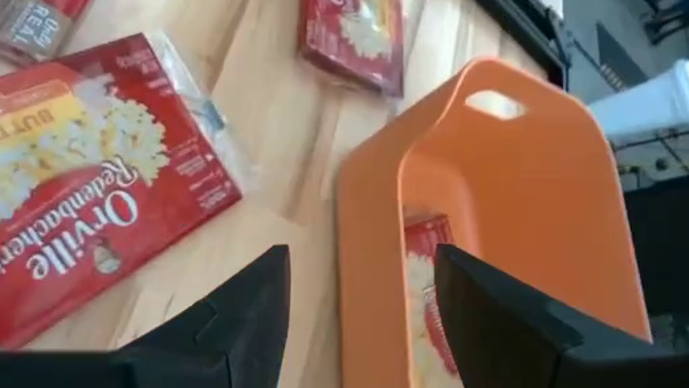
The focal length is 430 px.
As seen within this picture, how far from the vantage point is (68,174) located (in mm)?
198

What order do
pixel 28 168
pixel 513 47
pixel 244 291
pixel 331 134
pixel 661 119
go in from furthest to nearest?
pixel 661 119
pixel 513 47
pixel 331 134
pixel 28 168
pixel 244 291

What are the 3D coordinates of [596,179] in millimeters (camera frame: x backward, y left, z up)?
(-310, -179, 10)

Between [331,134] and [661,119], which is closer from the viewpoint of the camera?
[331,134]

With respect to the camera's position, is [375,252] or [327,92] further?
[327,92]

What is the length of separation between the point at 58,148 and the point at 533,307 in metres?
0.213

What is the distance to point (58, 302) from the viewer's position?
0.603 feet

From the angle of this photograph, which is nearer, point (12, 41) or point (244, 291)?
point (244, 291)

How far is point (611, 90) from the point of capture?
9.608 ft

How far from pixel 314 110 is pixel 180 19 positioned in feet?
0.340

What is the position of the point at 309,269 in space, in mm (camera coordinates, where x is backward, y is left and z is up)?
(-275, 23, -48)

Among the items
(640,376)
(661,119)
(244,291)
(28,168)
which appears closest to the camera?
(640,376)

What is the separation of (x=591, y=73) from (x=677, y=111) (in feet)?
2.535

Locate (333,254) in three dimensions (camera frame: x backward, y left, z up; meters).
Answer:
(-0.288, 0.008, -0.041)

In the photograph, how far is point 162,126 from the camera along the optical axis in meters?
0.229

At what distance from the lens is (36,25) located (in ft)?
0.633

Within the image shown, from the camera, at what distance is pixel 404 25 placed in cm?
38.7

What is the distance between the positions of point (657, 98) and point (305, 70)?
97.15 inches

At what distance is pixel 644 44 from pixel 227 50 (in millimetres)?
4361

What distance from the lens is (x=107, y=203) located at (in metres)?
0.205

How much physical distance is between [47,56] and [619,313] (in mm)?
373

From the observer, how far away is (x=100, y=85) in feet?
0.700

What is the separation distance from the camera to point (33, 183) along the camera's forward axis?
188 mm
